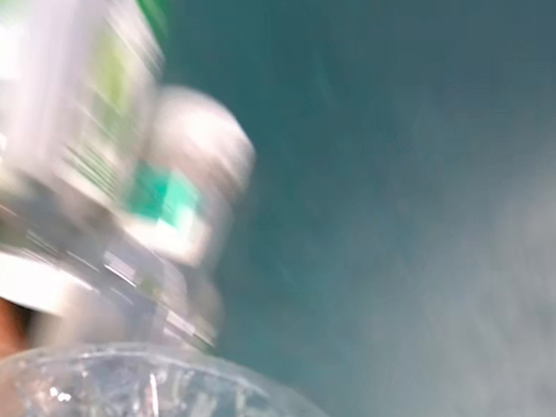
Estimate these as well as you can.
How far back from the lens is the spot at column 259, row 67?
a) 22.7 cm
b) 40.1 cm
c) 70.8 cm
a) 22.7 cm
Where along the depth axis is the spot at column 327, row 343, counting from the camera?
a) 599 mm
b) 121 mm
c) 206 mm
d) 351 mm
c) 206 mm
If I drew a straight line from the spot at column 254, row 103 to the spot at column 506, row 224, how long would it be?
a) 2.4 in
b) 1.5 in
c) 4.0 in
c) 4.0 in
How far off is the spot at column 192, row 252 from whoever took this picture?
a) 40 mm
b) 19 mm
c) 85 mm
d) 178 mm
d) 178 mm
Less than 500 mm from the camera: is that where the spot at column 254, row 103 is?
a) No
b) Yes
b) Yes
